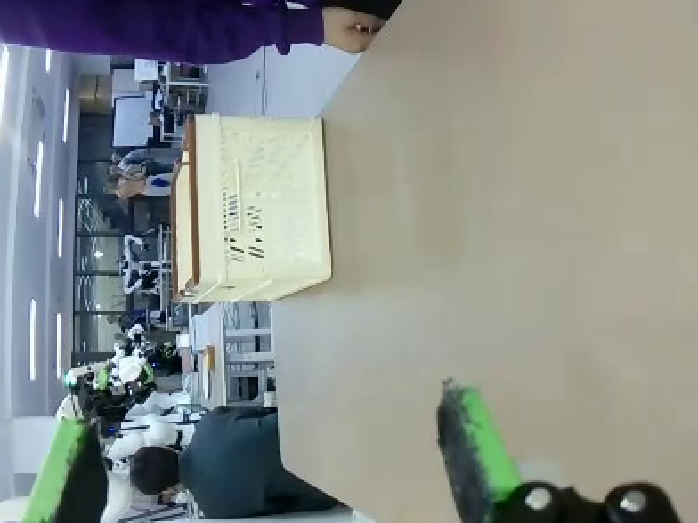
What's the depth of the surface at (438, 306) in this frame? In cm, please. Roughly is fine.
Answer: 63 centimetres.
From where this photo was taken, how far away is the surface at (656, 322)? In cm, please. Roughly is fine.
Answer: 36 centimetres.
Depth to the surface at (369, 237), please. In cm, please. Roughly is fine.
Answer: 80 centimetres.
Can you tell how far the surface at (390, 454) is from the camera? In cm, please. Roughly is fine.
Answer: 75 centimetres.
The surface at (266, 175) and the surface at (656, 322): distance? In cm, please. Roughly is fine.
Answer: 66 centimetres.
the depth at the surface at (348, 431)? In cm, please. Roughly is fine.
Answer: 88 centimetres.
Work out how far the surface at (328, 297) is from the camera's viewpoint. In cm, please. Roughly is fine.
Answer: 96 centimetres.
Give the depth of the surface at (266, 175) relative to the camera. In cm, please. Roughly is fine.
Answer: 92 centimetres.
